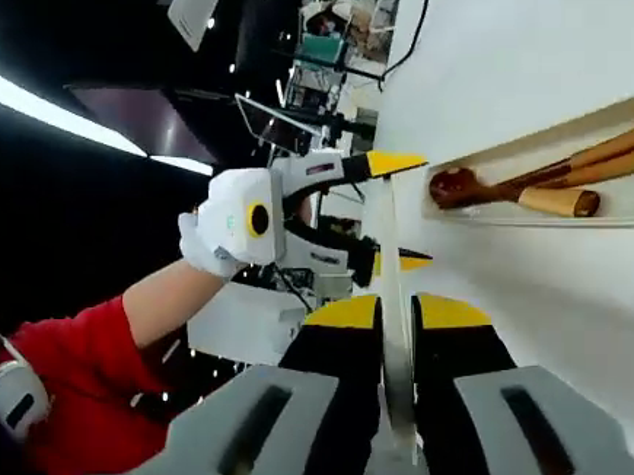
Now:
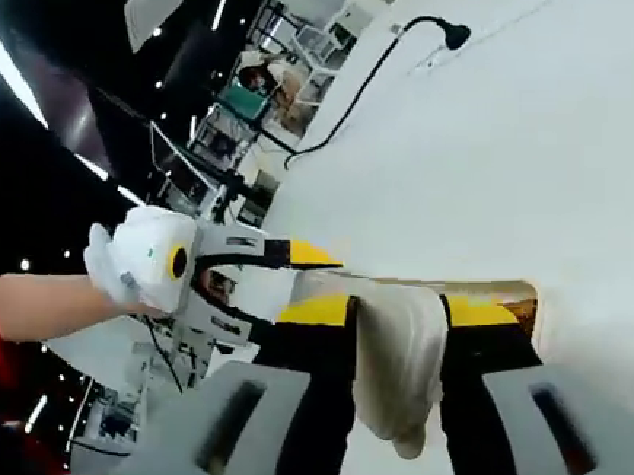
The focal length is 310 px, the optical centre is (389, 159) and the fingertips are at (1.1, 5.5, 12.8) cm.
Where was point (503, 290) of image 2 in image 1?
[618, 120]
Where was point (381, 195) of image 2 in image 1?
[476, 78]
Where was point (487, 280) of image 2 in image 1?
[603, 107]
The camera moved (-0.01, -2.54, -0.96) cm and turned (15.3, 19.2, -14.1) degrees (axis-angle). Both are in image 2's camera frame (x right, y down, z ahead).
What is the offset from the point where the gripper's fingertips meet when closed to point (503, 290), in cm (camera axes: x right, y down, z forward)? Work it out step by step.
Match in image 1: (618, 120)
Lens distortion: too large to triangulate
Estimated depth ≈ 14.2 cm
Right of the camera ≈ 5.9 cm
Down from the camera ≈ 6.8 cm
From the fingertips = (right, down, depth) − fingertips = (5.9, 6.8, 14.2) − (1.1, 5.5, 12.8) = (4.8, 1.3, 1.4) cm
If I closed now, would that point be between the fingertips? maybe
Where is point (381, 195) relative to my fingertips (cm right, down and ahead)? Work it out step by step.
Match in image 1: (476, 78)
Lens distortion: too large to triangulate
Estimated depth ≈ 33.2 cm
Right of the camera ≈ -0.9 cm
Down from the camera ≈ 4.0 cm
From the fingertips = (right, down, depth) − fingertips = (-0.9, 4.0, 33.2) − (1.1, 5.5, 12.8) = (-2.0, -1.5, 20.4) cm
If I closed now, would that point be between the fingertips? no
